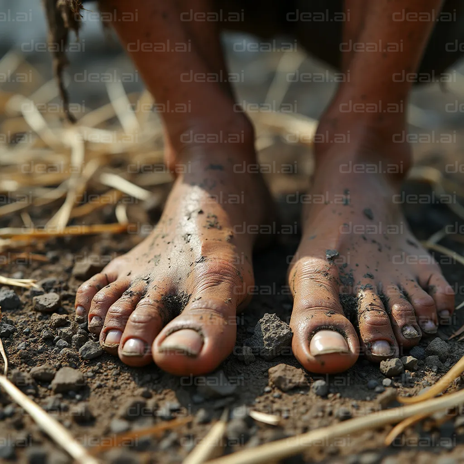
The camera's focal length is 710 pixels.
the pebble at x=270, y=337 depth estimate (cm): 29.0
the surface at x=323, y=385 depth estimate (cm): 27.3
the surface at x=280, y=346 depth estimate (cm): 28.8
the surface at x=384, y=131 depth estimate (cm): 35.7
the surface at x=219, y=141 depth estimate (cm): 35.6
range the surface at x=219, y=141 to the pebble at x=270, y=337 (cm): 11.2
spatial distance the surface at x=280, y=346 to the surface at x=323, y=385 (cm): 2.5
